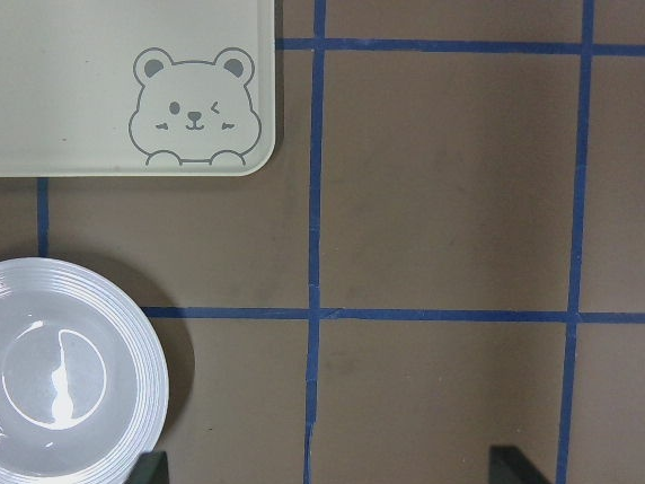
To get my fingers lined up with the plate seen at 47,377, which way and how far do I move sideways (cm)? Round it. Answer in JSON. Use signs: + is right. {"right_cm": -23}
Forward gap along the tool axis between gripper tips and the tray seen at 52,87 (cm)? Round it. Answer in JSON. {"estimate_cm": 32}
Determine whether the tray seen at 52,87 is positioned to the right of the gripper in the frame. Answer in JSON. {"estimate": false}
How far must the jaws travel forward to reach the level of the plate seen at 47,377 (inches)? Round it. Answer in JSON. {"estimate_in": 12}
